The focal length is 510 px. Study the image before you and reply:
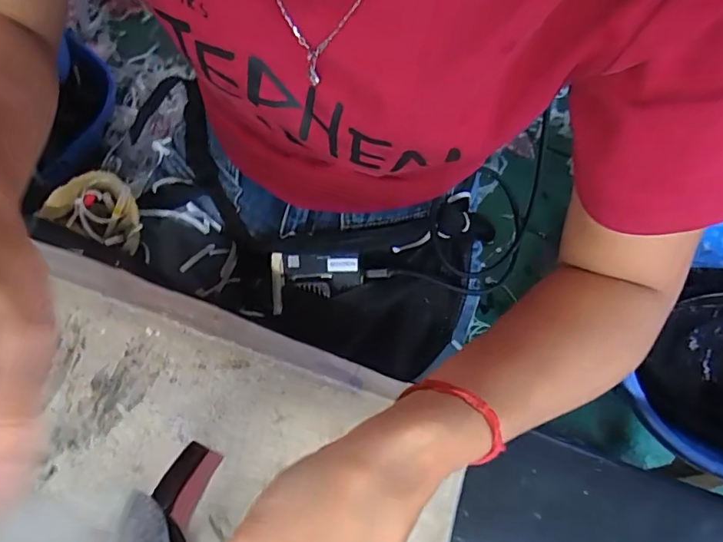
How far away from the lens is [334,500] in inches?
6.26

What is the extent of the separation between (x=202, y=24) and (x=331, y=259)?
0.717 ft

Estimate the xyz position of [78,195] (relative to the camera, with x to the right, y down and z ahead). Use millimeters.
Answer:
(-242, -65, 421)

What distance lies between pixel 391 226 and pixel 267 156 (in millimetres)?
121

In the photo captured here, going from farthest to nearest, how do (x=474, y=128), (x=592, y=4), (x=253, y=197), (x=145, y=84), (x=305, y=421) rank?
(x=145, y=84), (x=253, y=197), (x=305, y=421), (x=474, y=128), (x=592, y=4)

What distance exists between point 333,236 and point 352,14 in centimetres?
23.1

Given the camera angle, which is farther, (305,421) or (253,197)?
(253,197)

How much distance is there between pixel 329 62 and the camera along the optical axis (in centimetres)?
23.8

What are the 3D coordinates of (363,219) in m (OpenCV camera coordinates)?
(0.001, -0.043, 0.430)

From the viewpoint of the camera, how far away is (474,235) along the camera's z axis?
0.440 meters

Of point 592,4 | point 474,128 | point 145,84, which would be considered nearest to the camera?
point 592,4

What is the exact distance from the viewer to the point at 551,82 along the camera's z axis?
21.8cm

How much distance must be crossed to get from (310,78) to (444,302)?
0.262 meters

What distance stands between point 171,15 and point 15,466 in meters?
0.216

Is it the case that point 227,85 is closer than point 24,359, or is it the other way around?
point 24,359

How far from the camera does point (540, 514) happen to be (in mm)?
337

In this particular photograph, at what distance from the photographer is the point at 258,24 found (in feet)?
0.782

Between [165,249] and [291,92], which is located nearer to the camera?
[291,92]

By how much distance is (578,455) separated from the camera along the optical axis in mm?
356

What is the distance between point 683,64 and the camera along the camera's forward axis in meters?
0.197

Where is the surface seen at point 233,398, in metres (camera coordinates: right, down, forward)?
(-0.081, 0.080, 0.317)

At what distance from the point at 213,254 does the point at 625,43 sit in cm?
37.0

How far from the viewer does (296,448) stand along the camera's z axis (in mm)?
310
